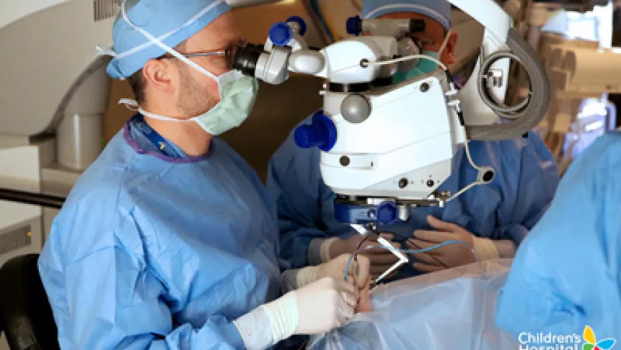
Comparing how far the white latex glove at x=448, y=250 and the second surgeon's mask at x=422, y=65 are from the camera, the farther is the white latex glove.
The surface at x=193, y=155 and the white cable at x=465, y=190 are 1.9 ft apart.
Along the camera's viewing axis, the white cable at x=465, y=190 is 6.5 ft out.
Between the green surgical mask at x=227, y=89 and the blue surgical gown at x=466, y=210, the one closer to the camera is the green surgical mask.
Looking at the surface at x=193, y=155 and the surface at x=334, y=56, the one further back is the surface at x=193, y=155.
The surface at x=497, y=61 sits 5.6 ft from the camera.
